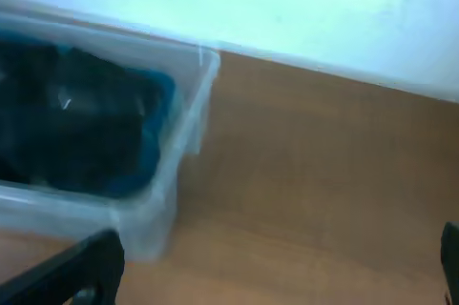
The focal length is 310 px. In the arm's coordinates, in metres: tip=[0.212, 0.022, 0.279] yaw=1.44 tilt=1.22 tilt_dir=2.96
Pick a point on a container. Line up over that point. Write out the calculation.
Container: pixel (41, 210)
Spot straight below the gripper: below the picture
Error right in the picture ≈ -0.172 m
Error up in the picture ≈ 0.093 m
Picture right, in the arm's axes = (cos(yaw), sin(yaw)) = (cos(1.44), sin(1.44)) = (0.130, 0.991)
Picture up, in the arm's axes = (-sin(yaw), cos(yaw)) = (-0.991, 0.130)
Move = error right × picture right + error up × picture up = -0.172 × (0.130, 0.991) + 0.093 × (-0.991, 0.130) = (-0.115, -0.158) m
Target = tip + move = (0.212, 0.022) + (-0.115, -0.158) = (0.097, -0.136) m
Distance to move = √((-0.115)² + (-0.158)²) = 0.195 m
Lined up before moving (within 0.02 m)? 0.195 ≥ 0.02, so no
